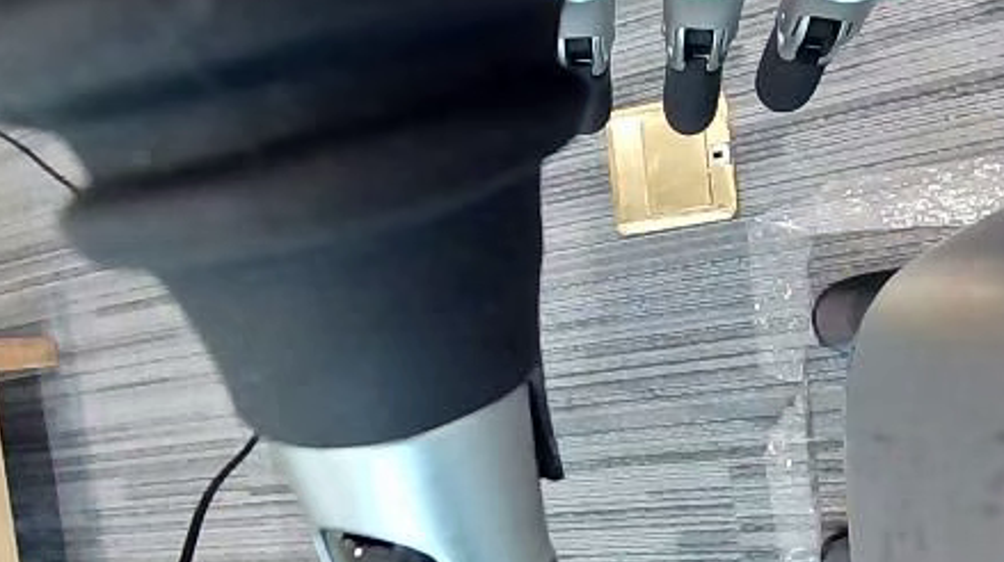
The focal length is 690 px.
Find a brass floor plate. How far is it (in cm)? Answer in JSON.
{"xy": [673, 165], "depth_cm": 60.4}
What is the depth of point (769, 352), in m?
0.591
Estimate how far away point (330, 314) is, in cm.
6.3
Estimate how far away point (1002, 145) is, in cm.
54.1
